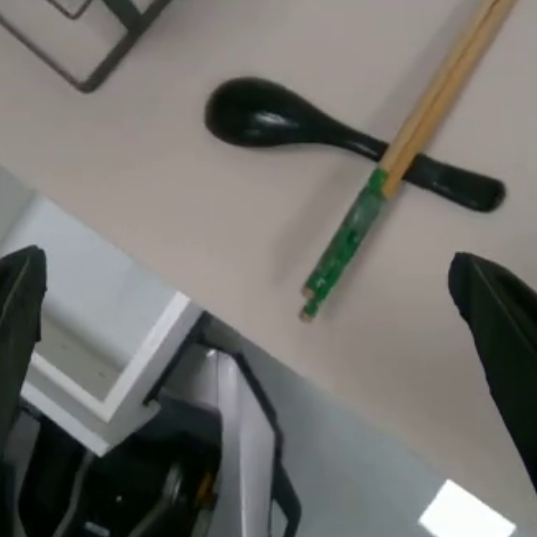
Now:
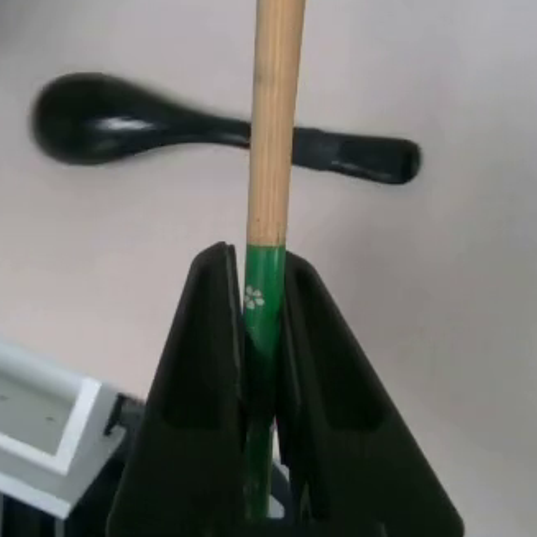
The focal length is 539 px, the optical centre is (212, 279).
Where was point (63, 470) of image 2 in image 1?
[107, 416]
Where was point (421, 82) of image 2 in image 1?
[518, 136]
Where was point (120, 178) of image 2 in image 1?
[257, 159]
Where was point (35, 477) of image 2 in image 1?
[82, 418]
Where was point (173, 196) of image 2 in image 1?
[296, 183]
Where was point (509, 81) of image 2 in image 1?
out of view
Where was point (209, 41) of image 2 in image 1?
[352, 69]
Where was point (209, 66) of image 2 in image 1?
[348, 88]
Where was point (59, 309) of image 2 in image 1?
[185, 251]
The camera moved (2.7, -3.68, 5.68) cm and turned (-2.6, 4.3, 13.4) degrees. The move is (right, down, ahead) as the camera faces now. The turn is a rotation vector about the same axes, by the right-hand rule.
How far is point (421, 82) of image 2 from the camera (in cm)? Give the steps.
Match in image 1: (518, 136)
Lens distortion: small
Corrected for the turn = (518, 136) rotated by (2.6, -4.3, -13.4) degrees = (429, 54)
Shift in y = 54 - 82 = -28 px
Pixels from centre = 54 - 279 = -225 px
Depth = (focal length * move down - pixels from centre * move ahead) / shift = (539 * (-3.68) - (-225) * 5.68) / (-28) = (-1983.52 - (-1278)) / (-28) = -705.52 / (-28) = 25.2 cm
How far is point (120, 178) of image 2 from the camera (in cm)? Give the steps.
Match in image 1: (257, 159)
Lens distortion: small
Corrected for the turn = (257, 159) rotated by (2.6, -4.3, -13.4) degrees = (185, 131)
Shift in x = 185 - 120 = 65 px
Pixels from centre = 185 - 212 = -27 px
Depth = (focal length * move right - pixels from centre * move ahead) / shift = (539 * 2.7 - (-27) * 5.68) / 65 = (1455.3 - (-153.36)) / 65 = 1608.66 / 65 = 24.7 cm
